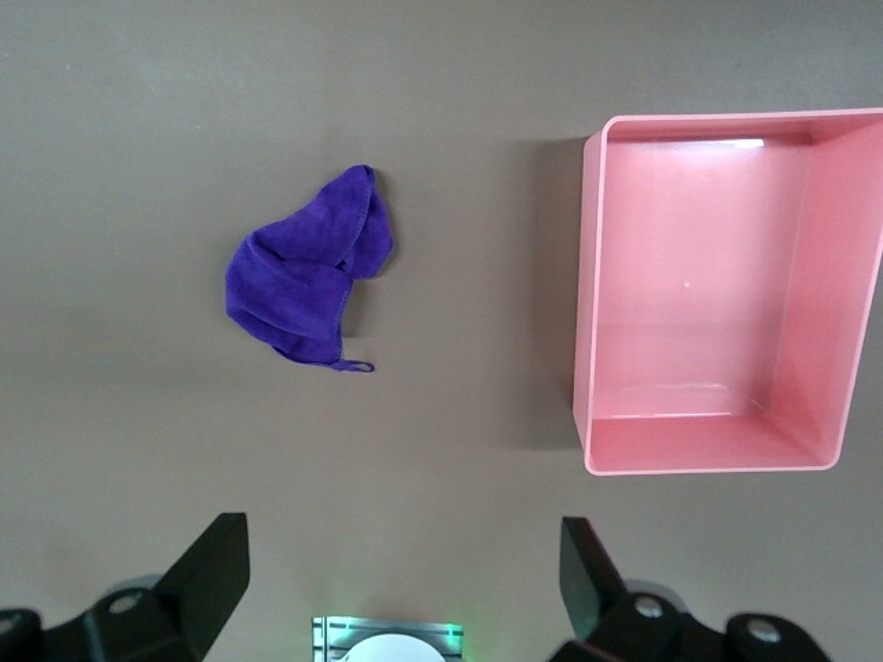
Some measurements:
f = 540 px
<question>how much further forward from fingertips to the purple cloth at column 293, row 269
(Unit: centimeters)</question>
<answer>35.0 cm</answer>
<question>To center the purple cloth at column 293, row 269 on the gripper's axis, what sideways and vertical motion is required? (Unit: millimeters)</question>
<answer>left: 128 mm, then up: 80 mm</answer>
